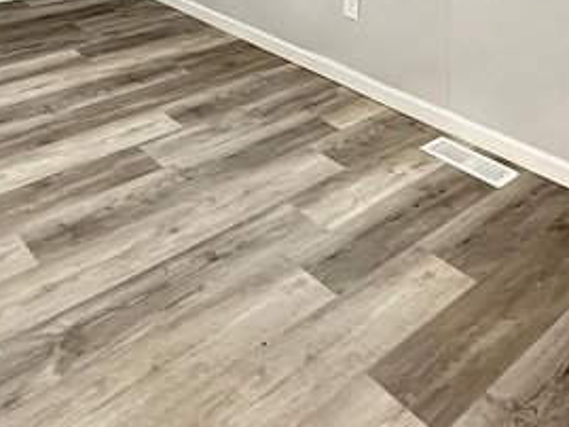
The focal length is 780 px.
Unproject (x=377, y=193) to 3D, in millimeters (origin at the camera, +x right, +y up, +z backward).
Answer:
(362, 90, -3167)

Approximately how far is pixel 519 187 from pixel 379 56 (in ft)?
3.64

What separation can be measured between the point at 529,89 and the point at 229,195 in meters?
1.36

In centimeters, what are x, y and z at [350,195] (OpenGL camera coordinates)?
(25, 8, -314)

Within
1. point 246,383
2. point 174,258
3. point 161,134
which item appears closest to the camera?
point 246,383

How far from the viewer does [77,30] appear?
193 inches

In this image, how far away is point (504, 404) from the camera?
2149 mm

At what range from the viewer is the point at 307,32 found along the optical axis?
14.5 feet

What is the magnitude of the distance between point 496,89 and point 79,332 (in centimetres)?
215

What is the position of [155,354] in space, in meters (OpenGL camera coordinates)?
(-0.36, -0.38, -2.23)

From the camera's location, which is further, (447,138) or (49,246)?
(447,138)

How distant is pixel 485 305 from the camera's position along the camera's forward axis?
2531 mm

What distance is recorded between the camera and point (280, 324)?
2.39 m

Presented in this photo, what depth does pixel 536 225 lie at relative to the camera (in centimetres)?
301

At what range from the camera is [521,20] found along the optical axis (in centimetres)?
330

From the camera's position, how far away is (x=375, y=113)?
3933 millimetres

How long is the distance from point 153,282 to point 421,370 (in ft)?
2.84

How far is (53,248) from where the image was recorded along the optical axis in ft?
8.75

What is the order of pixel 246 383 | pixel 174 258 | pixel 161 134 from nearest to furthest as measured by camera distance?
pixel 246 383 → pixel 174 258 → pixel 161 134

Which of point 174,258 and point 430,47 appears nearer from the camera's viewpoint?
point 174,258

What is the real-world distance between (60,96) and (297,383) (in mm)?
2361

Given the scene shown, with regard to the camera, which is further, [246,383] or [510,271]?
[510,271]

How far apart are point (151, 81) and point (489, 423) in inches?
107
